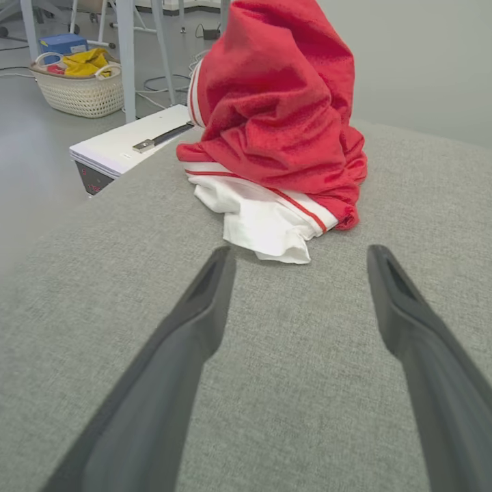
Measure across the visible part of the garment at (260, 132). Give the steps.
Physical size ≈ 13.7 cm
Opposite edges: (202, 132), (359, 132)
Apparent size = 359 − 202 = 157 px
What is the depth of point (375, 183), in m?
0.310
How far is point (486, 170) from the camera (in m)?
0.344
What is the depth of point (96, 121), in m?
1.186
